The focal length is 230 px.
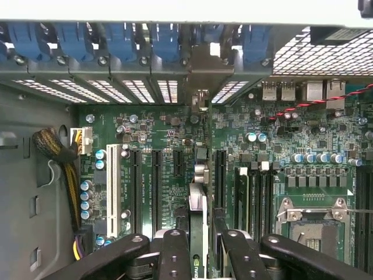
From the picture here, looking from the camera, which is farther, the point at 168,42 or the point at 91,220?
the point at 91,220

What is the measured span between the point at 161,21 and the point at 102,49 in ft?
0.160

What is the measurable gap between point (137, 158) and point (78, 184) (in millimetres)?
61

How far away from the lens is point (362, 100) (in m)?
0.229

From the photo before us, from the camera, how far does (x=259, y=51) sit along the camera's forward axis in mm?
105

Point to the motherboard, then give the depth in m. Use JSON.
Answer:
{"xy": [280, 146], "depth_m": 0.226}

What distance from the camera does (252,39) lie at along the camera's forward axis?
101 mm

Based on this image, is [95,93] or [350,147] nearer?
[95,93]

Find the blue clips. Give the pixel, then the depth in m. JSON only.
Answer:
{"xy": [120, 38], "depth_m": 0.098}

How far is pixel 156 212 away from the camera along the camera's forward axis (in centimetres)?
22.2

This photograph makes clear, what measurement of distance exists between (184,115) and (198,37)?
11.8cm

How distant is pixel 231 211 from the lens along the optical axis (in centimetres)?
22.5

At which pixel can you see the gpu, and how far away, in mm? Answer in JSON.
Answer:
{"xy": [198, 210], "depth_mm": 134}

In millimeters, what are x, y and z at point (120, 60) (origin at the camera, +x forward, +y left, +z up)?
(112, 32, 40)

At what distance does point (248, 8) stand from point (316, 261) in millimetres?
91

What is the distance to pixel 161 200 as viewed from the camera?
223 millimetres

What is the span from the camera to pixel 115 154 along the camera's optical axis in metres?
0.209

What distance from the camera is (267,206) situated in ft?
0.734

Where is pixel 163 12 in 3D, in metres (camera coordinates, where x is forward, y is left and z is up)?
(0.073, 0.007, 0.042)
